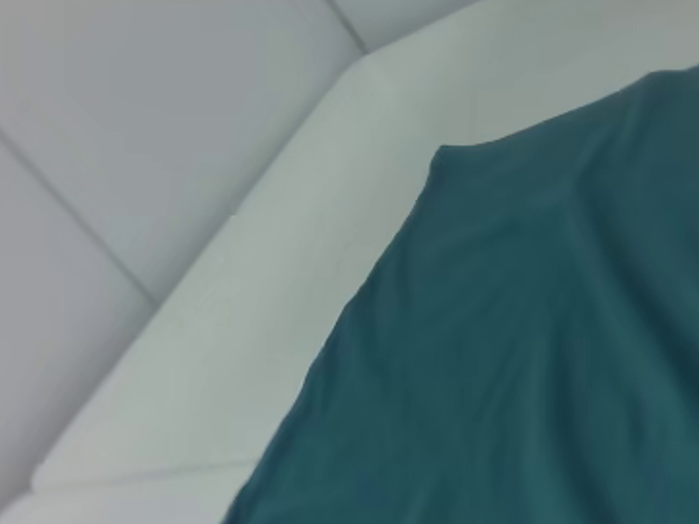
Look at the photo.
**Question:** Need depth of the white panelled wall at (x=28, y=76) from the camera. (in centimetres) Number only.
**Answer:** 105.6

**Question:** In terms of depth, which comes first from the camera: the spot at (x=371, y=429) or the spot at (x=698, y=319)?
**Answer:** spot at (x=698, y=319)

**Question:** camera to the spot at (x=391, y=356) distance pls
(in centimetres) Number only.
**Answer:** 69.5

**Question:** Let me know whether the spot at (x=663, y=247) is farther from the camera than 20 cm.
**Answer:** yes

